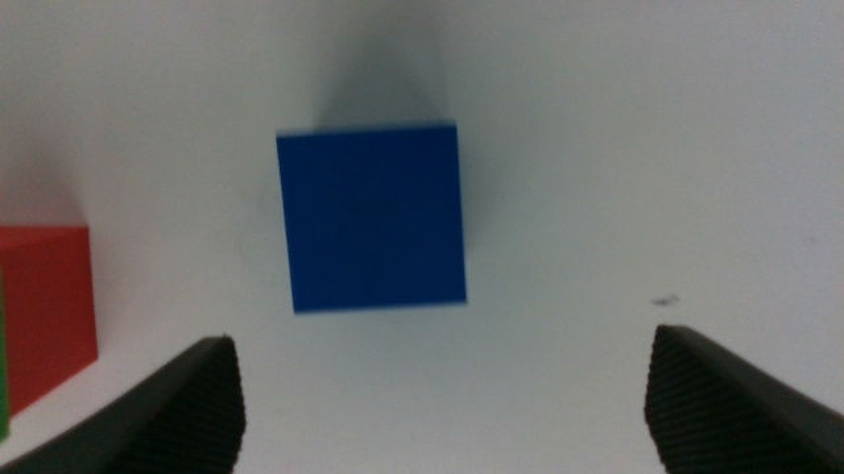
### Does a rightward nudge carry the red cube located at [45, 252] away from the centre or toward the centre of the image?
toward the centre

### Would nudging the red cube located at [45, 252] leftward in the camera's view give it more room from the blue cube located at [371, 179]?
yes

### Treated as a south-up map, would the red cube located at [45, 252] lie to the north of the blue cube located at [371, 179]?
yes

